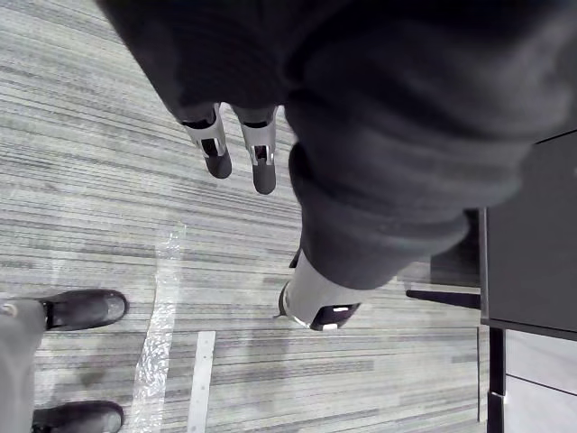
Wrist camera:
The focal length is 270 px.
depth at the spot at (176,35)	7 cm
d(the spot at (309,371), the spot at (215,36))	75 cm
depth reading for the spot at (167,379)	56 cm
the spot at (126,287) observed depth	54 cm
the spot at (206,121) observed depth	13 cm
